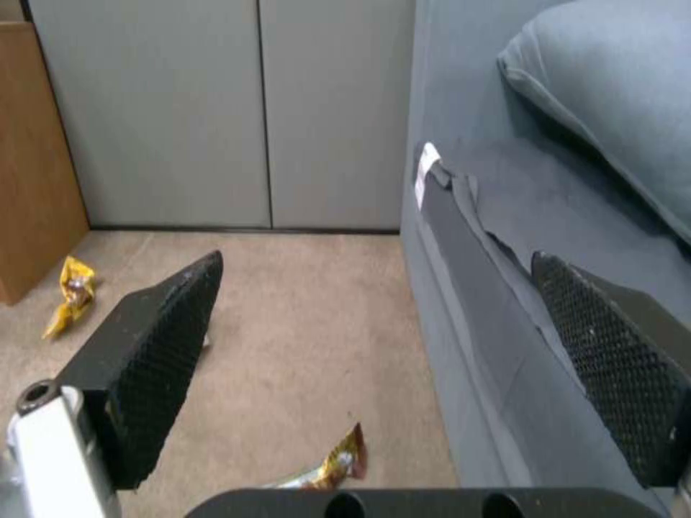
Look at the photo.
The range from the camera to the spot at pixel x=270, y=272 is 36 inches.
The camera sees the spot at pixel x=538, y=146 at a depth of 28 inches.
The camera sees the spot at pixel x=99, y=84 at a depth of 37 inches.
